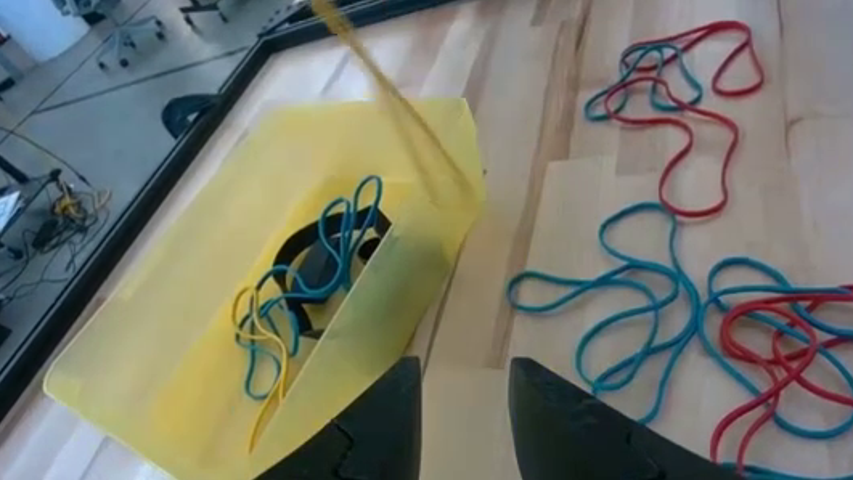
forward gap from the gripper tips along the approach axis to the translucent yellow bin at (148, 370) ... 0.219 metres
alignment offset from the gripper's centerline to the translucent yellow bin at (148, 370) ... 0.198 metres to the left / 0.119 metres down
